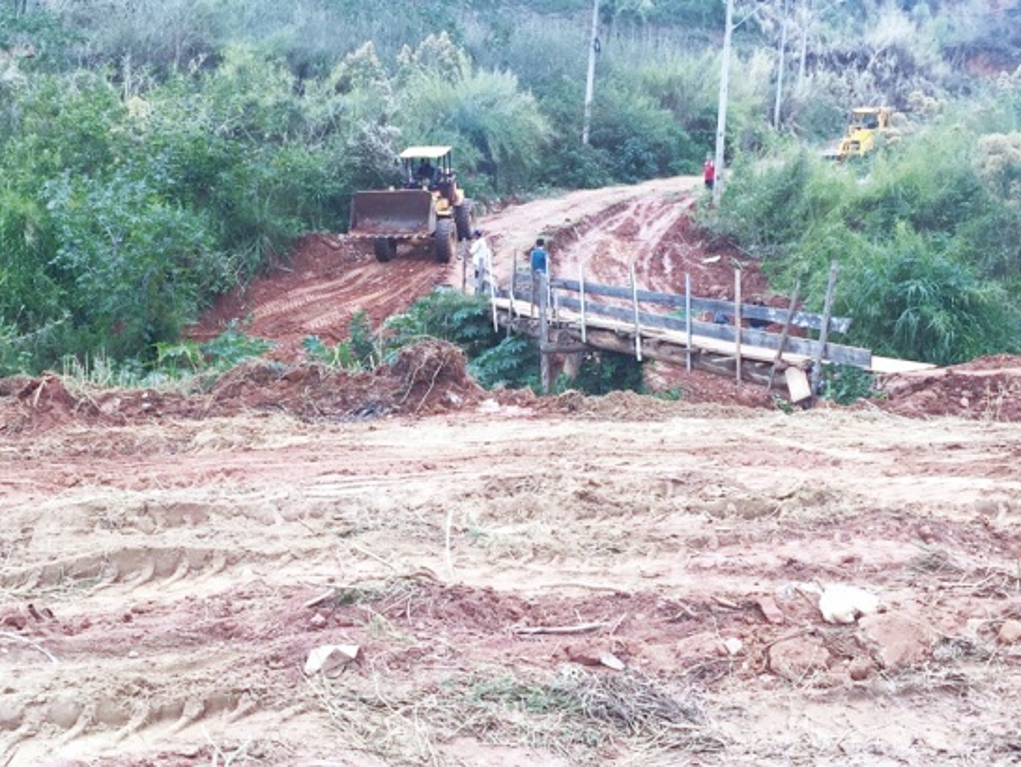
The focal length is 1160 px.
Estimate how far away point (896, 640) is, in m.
5.578
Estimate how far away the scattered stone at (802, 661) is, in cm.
543.8
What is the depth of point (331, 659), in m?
5.168
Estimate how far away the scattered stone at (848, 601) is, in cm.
586.7
